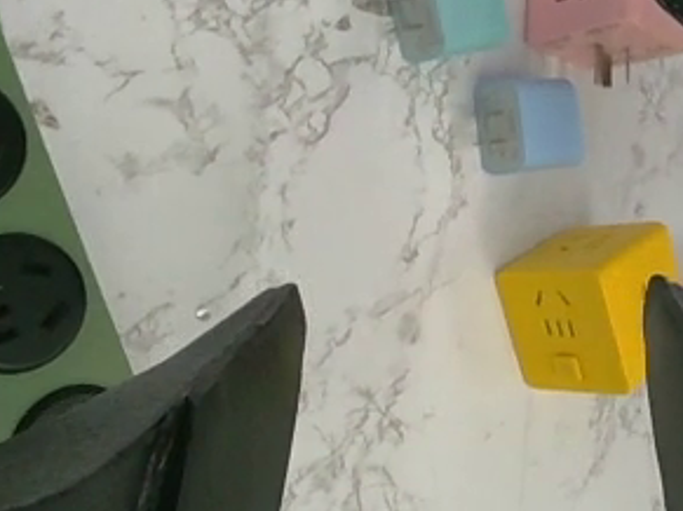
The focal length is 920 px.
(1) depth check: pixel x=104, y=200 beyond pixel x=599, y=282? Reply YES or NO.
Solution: NO
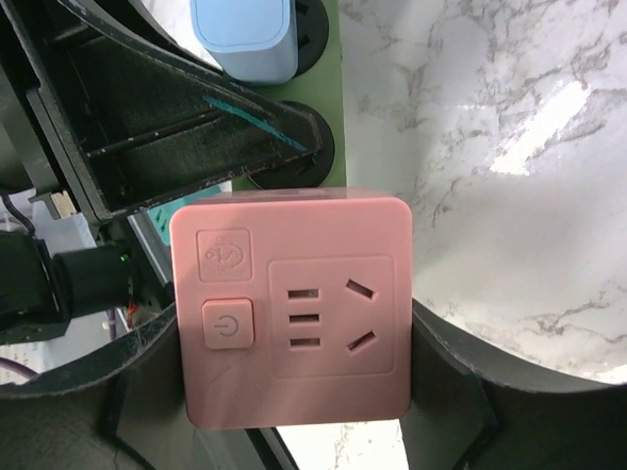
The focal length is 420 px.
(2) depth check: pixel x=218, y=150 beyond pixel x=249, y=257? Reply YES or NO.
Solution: YES
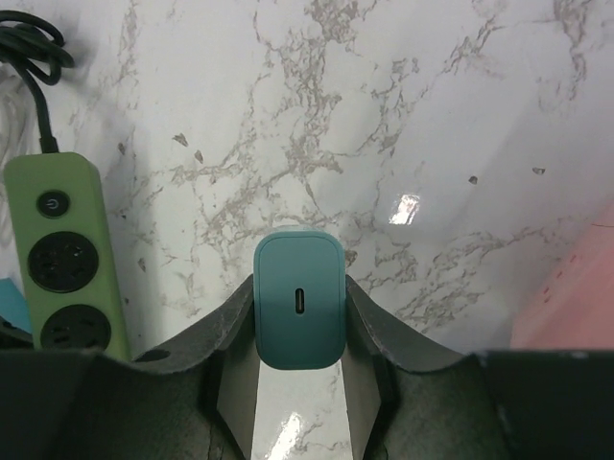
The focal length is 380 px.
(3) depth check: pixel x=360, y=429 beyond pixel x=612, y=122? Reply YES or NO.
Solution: NO
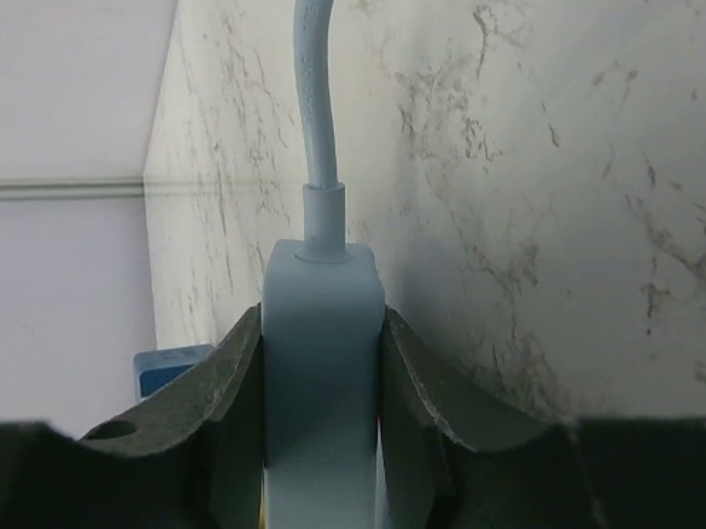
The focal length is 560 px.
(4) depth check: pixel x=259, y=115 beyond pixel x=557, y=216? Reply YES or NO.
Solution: YES
